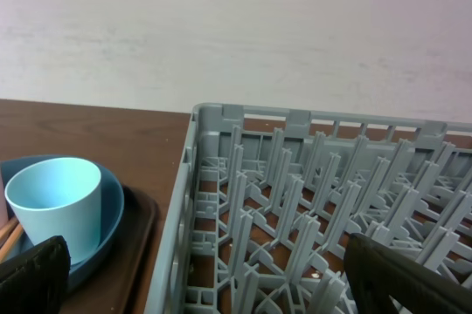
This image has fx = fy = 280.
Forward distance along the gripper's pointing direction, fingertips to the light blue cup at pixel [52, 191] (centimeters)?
about 16.6 centimeters
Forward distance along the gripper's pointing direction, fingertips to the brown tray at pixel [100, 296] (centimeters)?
about 10.0 centimeters
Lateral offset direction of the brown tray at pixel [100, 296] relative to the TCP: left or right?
left
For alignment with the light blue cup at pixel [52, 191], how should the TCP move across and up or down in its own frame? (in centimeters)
left 14.7 centimeters, down 7.6 centimeters
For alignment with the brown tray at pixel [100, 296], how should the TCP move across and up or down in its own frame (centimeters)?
left 8.7 centimeters, down 14.3 centimeters
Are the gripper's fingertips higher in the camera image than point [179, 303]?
yes
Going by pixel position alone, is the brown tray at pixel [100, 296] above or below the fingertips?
below
